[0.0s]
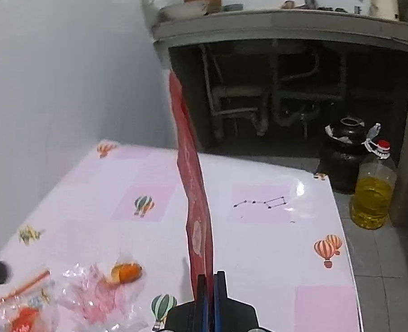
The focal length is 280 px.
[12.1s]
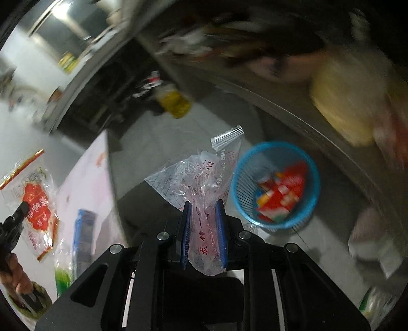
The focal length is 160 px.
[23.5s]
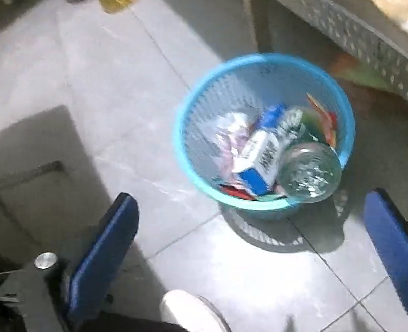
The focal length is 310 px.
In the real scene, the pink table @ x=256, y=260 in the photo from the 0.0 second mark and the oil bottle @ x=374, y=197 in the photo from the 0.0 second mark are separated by 0.823 m, point to point.
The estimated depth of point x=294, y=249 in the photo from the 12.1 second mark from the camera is 0.064 m.
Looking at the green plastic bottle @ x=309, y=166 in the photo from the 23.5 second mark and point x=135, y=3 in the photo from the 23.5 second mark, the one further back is point x=135, y=3 in the photo from the 23.5 second mark.
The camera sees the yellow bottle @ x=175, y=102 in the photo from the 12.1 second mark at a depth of 1.009 m.
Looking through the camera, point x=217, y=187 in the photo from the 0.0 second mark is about 0.474 m away.
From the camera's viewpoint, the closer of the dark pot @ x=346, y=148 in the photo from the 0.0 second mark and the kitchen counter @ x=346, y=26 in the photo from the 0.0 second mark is the kitchen counter.
